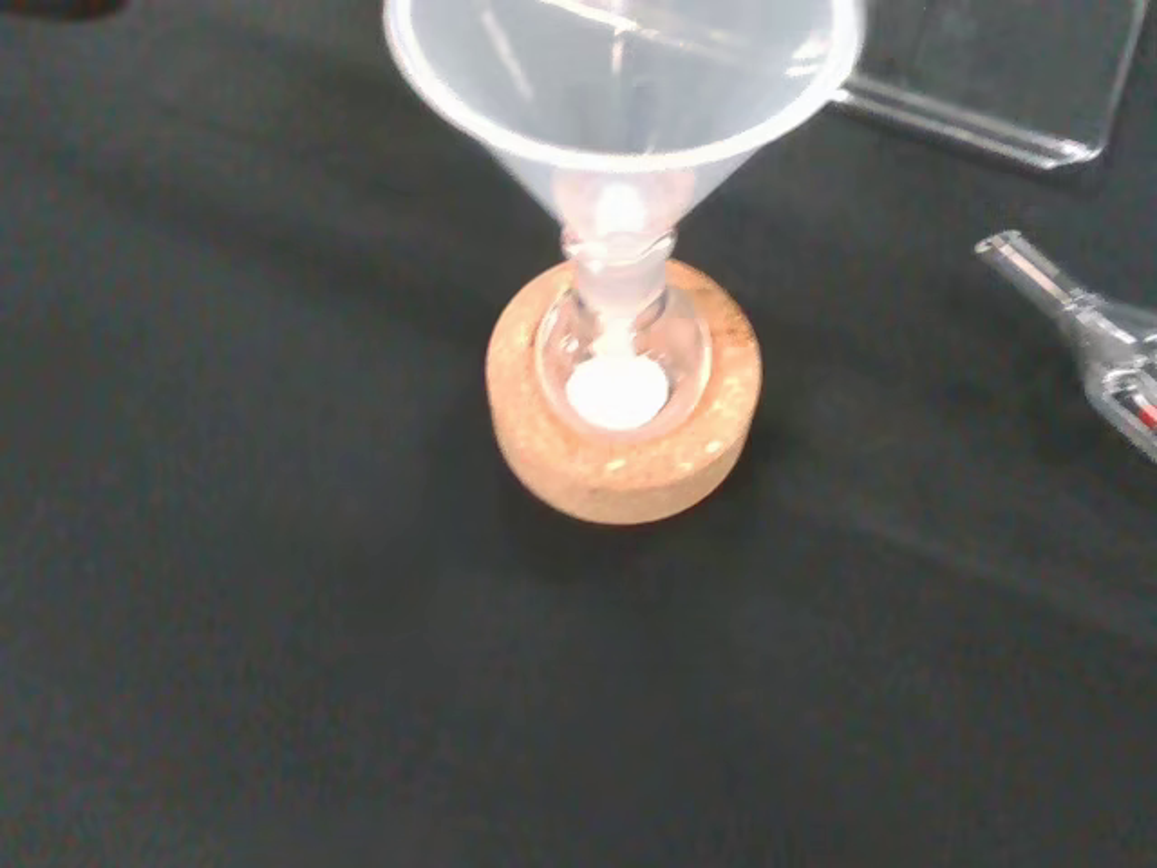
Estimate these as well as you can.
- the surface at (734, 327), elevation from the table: 1.2 inches
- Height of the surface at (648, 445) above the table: 1.1 inches
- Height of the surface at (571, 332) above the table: 1.6 inches
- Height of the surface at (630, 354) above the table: 1.6 inches
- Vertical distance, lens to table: 12.1 inches
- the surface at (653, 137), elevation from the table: 4.6 inches
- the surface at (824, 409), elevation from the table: 0.0 inches
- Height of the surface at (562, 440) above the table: 1.1 inches
